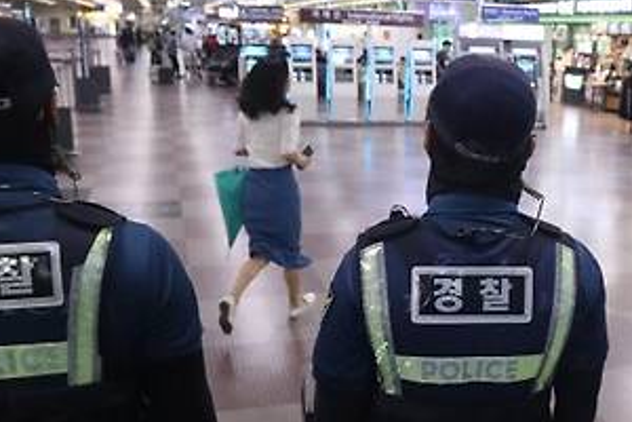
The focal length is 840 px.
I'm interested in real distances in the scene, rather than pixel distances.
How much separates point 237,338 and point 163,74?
22859mm

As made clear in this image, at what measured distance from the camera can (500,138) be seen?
1.55 meters

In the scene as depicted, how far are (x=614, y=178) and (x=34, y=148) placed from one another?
1077 cm

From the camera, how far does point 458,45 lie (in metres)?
17.0

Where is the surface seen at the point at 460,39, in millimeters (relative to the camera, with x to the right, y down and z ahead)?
(2739, -3235, 16543)

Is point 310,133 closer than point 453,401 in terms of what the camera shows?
No

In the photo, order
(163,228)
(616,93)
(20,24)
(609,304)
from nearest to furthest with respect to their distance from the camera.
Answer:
(20,24) < (609,304) < (163,228) < (616,93)

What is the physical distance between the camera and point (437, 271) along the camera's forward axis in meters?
1.49

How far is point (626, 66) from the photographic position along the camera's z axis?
1972 cm

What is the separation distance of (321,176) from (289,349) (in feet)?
20.0

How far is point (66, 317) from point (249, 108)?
3527mm

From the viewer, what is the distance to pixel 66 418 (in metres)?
1.33

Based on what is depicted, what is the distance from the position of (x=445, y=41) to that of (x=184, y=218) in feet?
40.4

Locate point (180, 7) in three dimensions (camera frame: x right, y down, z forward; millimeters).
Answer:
(-10369, -15274, 65262)

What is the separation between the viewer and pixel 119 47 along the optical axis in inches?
1854

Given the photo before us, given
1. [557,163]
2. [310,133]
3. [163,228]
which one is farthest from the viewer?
[310,133]

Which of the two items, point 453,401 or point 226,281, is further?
point 226,281

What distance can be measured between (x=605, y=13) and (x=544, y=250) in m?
21.0

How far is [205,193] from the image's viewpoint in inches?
373

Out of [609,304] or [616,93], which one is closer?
[609,304]

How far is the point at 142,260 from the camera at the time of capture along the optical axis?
1.38 metres

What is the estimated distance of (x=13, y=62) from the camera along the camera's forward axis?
1325mm

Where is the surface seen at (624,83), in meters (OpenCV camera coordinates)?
(6.71, -2.73, 18.92)
